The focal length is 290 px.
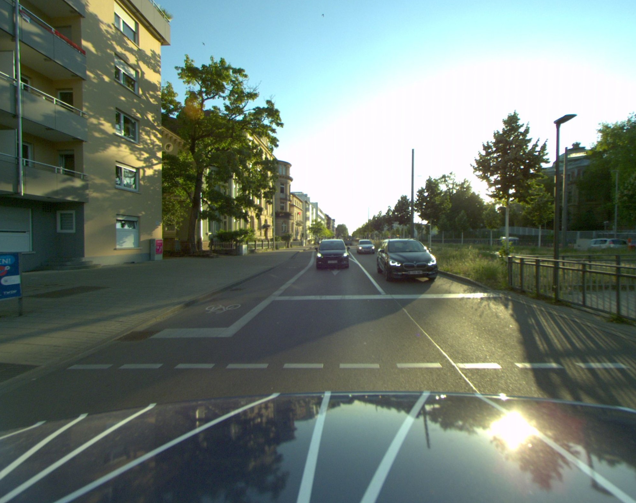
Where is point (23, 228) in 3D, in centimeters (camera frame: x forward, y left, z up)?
(1262, 1222, 95)

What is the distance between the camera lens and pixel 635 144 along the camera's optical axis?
40230 millimetres

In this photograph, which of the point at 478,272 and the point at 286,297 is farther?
the point at 478,272

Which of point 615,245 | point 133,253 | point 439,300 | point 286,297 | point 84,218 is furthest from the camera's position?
point 615,245

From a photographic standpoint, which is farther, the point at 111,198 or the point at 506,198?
the point at 111,198

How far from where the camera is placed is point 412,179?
2687 centimetres

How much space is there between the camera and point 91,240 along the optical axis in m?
14.1

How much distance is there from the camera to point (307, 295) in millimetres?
9136

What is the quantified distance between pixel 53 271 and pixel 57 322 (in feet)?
29.8

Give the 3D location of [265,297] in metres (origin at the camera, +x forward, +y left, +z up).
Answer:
(9.00, 1.59, -1.39)

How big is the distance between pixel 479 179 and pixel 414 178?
16.2 meters

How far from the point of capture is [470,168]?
36.9 ft

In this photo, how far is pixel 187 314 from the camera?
7165 mm

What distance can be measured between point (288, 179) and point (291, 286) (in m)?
49.1

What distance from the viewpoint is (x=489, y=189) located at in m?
11.0

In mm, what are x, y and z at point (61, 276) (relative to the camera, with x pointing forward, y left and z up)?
(11996, 10155, -966)

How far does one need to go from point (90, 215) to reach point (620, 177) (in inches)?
2517

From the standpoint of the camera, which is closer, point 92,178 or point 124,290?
point 124,290

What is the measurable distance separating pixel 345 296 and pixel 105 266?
12931 mm

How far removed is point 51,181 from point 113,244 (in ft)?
13.4

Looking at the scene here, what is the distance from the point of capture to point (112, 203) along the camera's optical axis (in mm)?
15158

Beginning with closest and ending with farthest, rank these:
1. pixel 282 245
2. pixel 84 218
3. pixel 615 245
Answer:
pixel 84 218 → pixel 615 245 → pixel 282 245

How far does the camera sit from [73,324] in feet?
19.7
